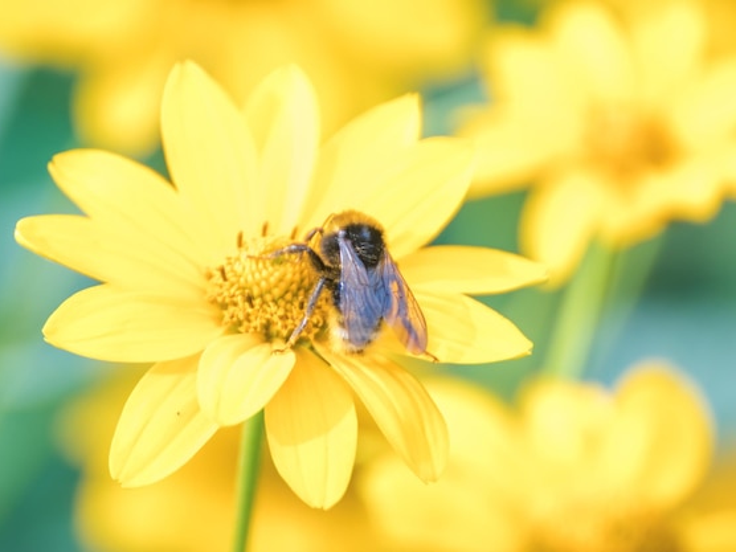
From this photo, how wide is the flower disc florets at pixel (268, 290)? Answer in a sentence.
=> Width-wise, the flower disc florets at pixel (268, 290) comes in at 1.4 centimeters.
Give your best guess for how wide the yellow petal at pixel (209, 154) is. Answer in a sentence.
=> In reality, the yellow petal at pixel (209, 154) is 1.0 centimeters wide.
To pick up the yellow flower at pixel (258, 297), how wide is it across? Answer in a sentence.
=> A grasp on the yellow flower at pixel (258, 297) requires a jaw opening of about 5.7 centimeters.
